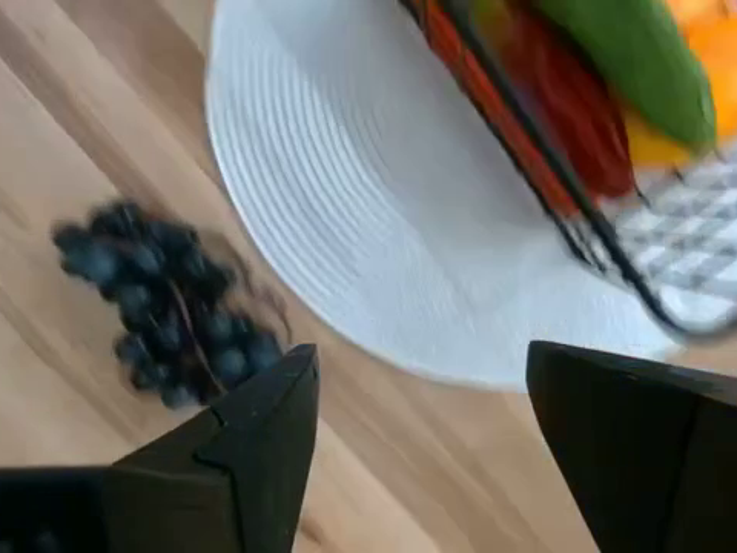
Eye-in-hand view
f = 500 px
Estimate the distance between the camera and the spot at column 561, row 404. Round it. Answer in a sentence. In this image, the depth of the spot at column 561, row 404 is roughly 9 cm.
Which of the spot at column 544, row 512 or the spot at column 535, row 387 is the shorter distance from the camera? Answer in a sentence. Weighing the spot at column 544, row 512 against the spot at column 535, row 387 for camera distance, the nearer is the spot at column 535, row 387.
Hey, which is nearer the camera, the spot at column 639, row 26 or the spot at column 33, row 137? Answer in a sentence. Looking at the spot at column 639, row 26 and the spot at column 33, row 137, what sits nearer the lens is the spot at column 639, row 26.
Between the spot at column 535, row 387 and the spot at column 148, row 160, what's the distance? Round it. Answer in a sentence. The distance of the spot at column 535, row 387 from the spot at column 148, row 160 is about 26 cm.
